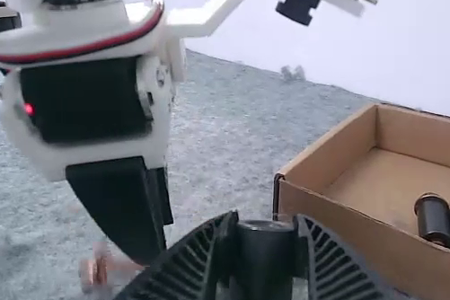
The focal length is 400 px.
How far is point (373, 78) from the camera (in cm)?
49.5
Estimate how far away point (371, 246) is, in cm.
21.5
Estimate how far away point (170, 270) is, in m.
0.099
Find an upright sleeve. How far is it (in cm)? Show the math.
Location: (260, 286)
Edge pixels: (229, 285), (292, 291)
Apparent span = √((292 − 229)² + (291 − 285)²) = 63 px
Actual span ≈ 2.0 cm
Depth = focal length × actual span ÷ apparent span = 400 × 2.0 ÷ 63 = 12.7 cm
